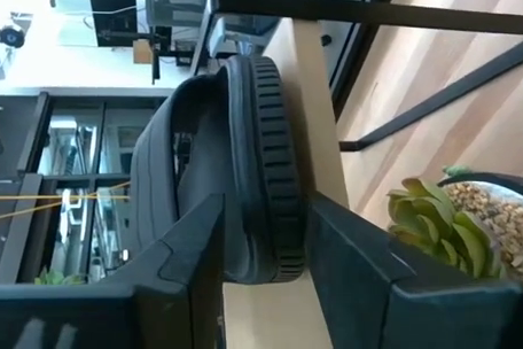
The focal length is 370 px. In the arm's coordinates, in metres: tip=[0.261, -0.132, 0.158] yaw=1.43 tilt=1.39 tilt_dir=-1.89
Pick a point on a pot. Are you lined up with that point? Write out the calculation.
Pot: at (513, 222)
Spot straight below the gripper: (268, 205)
Offset right in the image ≈ -0.019 m, after correcting for the viewing angle (in raw pixels, the point is right of the landing spot)
Offset up in the image ≈ -0.021 m
Image right, in the arm's axes = (cos(yaw), sin(yaw)) = (cos(1.43), sin(1.43)) = (0.140, 0.990)
Image up, in the arm's axes = (-sin(yaw), cos(yaw)) = (-0.990, 0.140)
Move = offset right × image right + offset up × image up = -0.019 × (0.140, 0.990) + (-0.021) × (-0.990, 0.140) = (0.018, -0.022) m
Goal = tip + move = (0.261, -0.132) + (0.018, -0.022) = (0.279, -0.154) m
Length of the move = √(0.018² + (-0.022)²) = 0.028 m
Lined up (within 0.02 m)? 0.028 ≥ 0.02, so no
